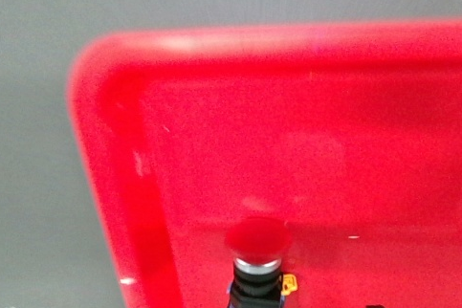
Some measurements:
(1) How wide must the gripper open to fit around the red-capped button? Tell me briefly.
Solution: roughly 42 mm
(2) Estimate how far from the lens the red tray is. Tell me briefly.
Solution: Roughly 207 mm.
